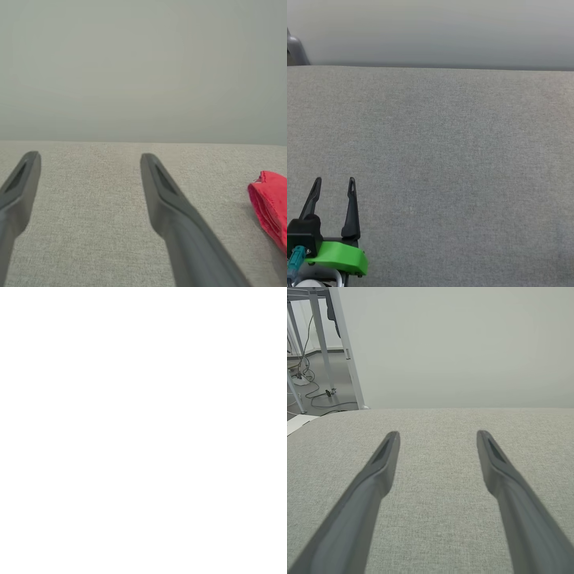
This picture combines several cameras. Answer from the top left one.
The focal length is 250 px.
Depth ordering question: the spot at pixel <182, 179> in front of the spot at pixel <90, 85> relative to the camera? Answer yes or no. Yes.
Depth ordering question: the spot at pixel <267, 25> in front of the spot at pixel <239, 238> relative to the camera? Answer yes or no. No.
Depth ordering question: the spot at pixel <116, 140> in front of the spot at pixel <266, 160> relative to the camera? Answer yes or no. No.
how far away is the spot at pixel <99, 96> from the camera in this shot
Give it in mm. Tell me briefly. Roughly 605 mm from the viewpoint.
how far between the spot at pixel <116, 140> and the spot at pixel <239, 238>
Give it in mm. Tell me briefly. Roughly 431 mm in a straight line.
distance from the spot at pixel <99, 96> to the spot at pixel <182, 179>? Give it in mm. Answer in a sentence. That's roughly 333 mm.
